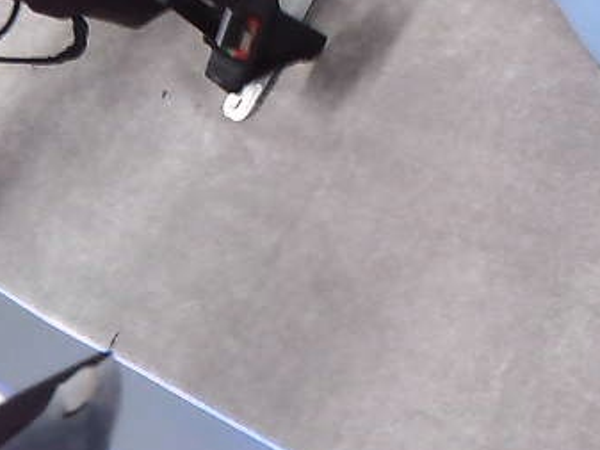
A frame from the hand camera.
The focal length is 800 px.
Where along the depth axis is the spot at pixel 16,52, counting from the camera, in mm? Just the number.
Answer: 614
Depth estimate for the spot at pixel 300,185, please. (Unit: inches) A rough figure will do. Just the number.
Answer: 17
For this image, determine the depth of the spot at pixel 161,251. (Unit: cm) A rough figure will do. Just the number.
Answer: 47
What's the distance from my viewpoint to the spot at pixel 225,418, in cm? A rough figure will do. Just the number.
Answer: 41
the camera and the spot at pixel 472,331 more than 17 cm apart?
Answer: yes
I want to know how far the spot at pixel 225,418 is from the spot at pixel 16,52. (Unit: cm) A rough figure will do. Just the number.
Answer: 34
